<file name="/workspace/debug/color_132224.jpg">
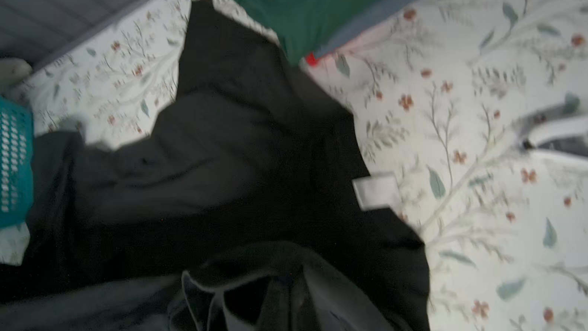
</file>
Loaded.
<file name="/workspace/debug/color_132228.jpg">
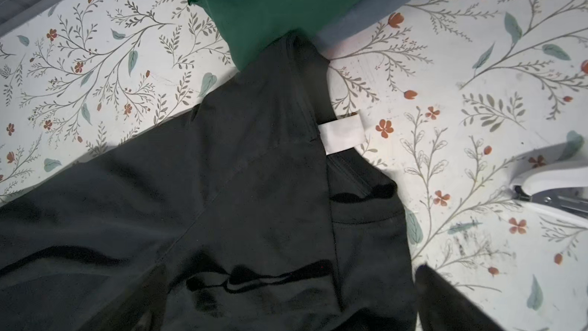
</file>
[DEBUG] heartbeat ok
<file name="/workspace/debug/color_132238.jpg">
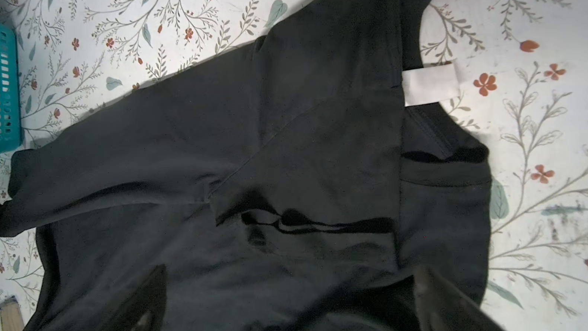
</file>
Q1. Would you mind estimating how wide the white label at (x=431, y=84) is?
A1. 1.2 inches

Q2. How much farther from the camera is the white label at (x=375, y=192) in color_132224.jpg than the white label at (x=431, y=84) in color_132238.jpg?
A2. 2.6 inches

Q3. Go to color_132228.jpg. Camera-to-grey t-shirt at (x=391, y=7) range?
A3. 9.1 inches

